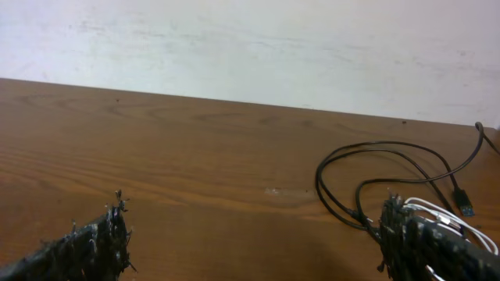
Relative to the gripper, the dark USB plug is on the right.
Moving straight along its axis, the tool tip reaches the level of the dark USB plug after 22 centimetres.
